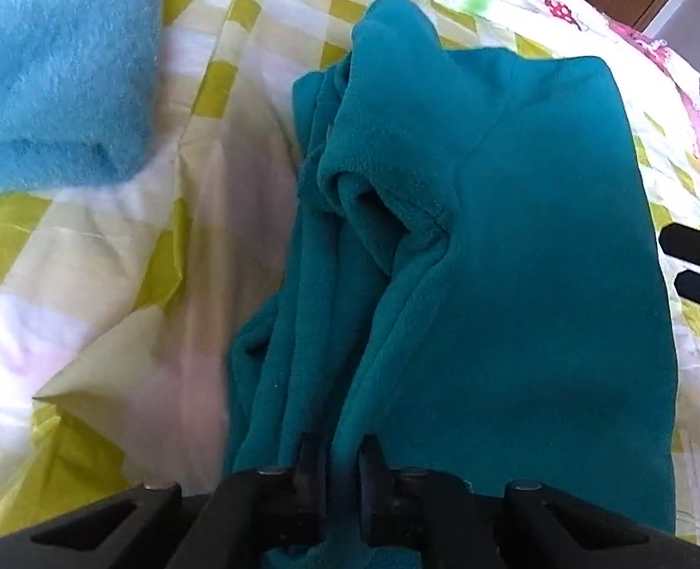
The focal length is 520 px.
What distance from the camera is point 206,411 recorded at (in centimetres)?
18.0

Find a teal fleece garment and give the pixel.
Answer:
(500, 261)

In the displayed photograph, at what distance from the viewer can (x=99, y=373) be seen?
16.1cm

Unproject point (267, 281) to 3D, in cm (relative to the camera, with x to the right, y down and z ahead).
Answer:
(-3.6, -0.2, 22.3)

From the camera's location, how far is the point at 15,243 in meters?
0.185

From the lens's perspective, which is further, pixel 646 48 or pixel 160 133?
pixel 646 48

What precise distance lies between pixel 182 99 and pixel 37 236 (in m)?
0.117

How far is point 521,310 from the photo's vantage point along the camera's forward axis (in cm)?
16.6

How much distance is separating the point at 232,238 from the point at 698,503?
0.333 m

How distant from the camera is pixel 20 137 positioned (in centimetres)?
18.3

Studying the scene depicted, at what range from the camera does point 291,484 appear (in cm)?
9.8

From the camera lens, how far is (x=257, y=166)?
0.805 feet

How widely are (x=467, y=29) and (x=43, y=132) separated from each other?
18.37 inches

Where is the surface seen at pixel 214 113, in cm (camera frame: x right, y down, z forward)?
(-6.6, -8.6, 24.1)

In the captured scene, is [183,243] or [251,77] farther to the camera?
[251,77]

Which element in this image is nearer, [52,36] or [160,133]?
[52,36]

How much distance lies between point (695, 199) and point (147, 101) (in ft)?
1.990

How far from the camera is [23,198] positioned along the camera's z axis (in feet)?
0.649
